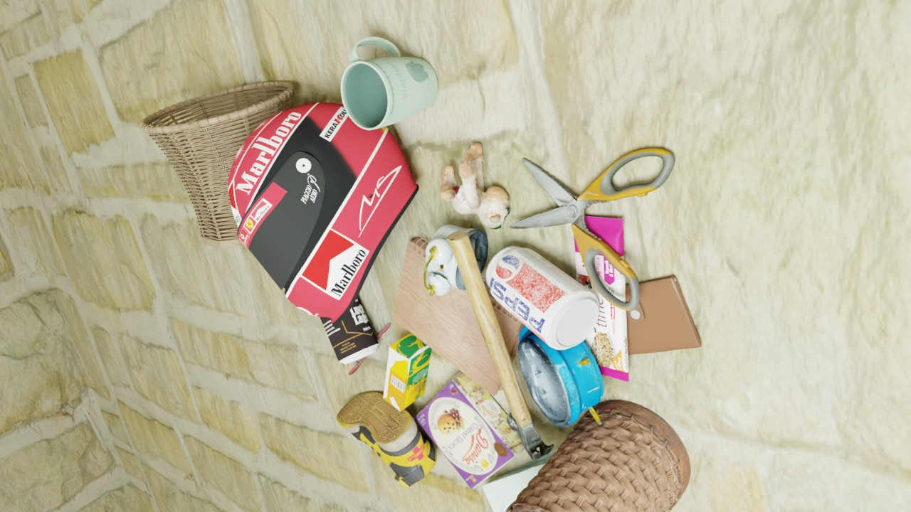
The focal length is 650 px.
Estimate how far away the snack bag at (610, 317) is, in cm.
76.7
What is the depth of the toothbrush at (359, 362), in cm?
113.8
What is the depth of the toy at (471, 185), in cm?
81.1
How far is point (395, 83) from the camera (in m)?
0.774
